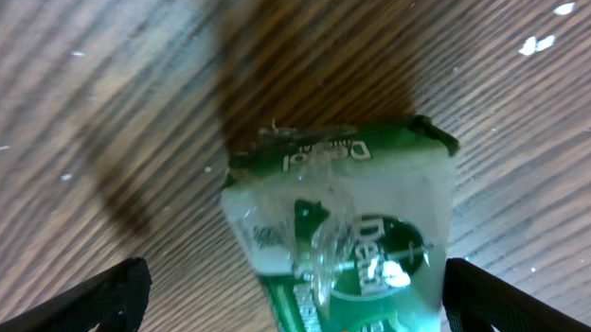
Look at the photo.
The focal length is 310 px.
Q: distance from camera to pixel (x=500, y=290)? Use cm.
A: Depth: 7.1 centimeters.
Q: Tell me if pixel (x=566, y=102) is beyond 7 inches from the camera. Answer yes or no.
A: no
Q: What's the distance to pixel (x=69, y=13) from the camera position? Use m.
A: It's roughly 0.070 meters from the lens.
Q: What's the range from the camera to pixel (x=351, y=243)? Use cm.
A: The camera is 7.2 centimeters from pixel (x=351, y=243).
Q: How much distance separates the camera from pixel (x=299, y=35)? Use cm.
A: Somewhere near 7.6 centimeters.
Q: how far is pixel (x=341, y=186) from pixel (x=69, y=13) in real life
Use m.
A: It comes to 0.075 meters.
